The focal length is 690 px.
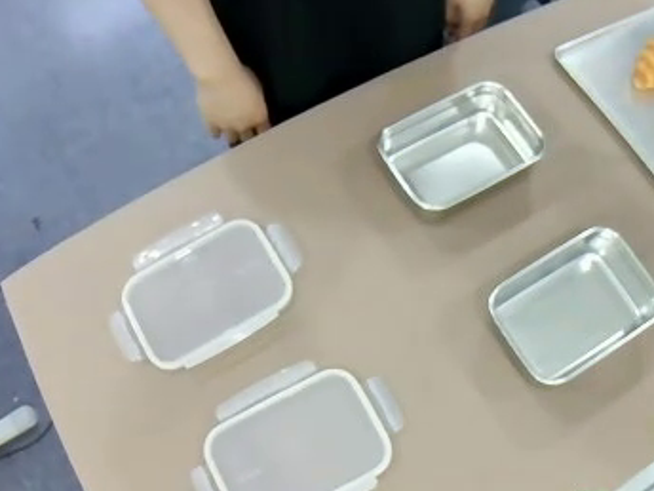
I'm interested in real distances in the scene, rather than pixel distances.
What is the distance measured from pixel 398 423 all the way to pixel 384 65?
0.520 metres

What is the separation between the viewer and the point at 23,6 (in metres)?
2.244

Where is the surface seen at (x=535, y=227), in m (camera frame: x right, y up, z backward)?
(0.253, 0.025, -0.817)

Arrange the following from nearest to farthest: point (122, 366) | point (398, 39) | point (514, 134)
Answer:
point (122, 366), point (514, 134), point (398, 39)

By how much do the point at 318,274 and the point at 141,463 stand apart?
11.72 inches

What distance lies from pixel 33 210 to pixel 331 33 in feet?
4.355

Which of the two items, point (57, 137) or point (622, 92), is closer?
point (622, 92)

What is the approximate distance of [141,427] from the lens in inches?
29.36

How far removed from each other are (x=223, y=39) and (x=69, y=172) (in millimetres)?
1269

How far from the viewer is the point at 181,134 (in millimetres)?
1950

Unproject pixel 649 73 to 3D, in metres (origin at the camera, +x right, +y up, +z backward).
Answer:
(0.441, 0.250, -0.870)

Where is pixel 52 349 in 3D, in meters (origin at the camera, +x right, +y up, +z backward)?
(-0.336, -0.119, -0.790)

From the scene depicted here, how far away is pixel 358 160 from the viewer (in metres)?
0.866

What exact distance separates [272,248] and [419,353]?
211 millimetres

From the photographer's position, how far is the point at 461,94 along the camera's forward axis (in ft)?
2.742

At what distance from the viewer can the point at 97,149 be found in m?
1.955

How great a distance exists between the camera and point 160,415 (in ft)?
2.460

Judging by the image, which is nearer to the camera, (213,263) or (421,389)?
(421,389)

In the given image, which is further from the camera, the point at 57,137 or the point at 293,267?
the point at 57,137

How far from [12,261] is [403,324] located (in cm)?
144.1

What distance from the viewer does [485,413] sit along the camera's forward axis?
729mm

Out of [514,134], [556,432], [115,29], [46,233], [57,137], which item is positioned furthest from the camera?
[115,29]

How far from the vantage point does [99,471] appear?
0.727 metres
